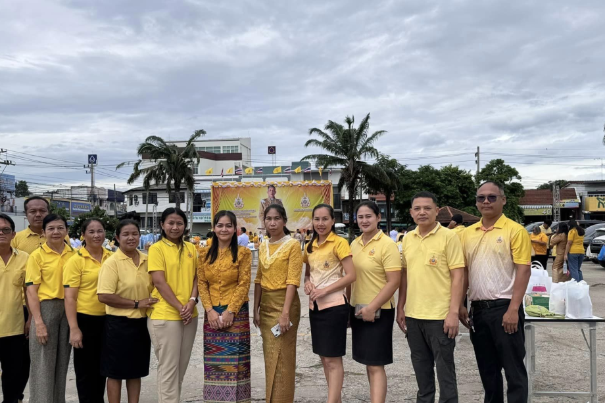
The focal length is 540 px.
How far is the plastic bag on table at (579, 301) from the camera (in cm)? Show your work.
Opposite edges: (581, 280), (581, 318)
True span: about 30.6 cm
Span in the image = 318 - 280 = 38 px
Depth = focal length * true span / span in the image = 540 * 30.6 / 38 = 434.8 cm
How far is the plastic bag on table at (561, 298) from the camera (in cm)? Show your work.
Opposite edges: (562, 282), (556, 315)
True span: about 27.7 cm
Span in the image = sqrt((562 - 556)^2 + (315 - 282)^2) = 34 px
Depth = focal length * true span / span in the image = 540 * 27.7 / 34 = 439.9 cm
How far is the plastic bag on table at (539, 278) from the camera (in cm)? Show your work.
Opposite edges: (537, 262), (537, 295)
True span: about 31.5 cm
Span in the image = 295 - 262 = 33 px
Depth = focal length * true span / span in the image = 540 * 31.5 / 33 = 515.5 cm
